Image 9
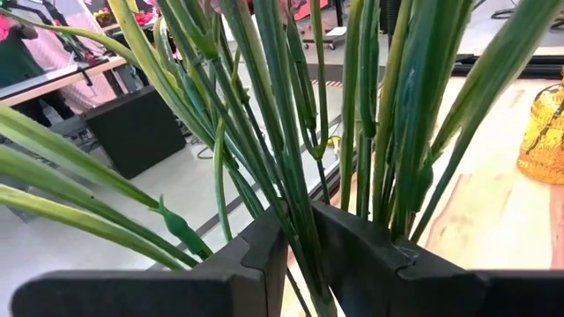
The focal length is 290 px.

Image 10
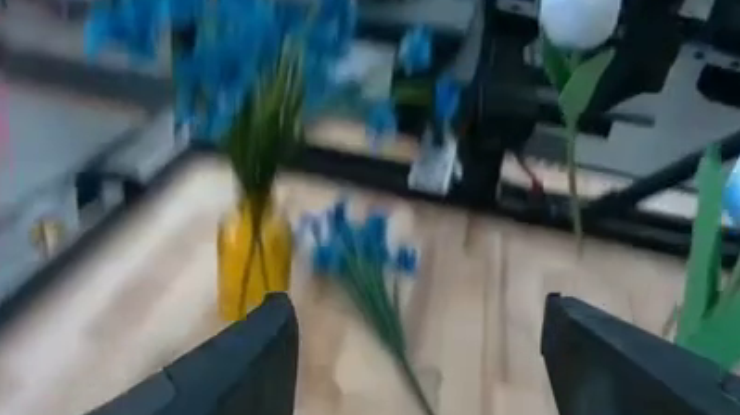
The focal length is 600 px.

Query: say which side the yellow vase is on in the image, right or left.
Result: left
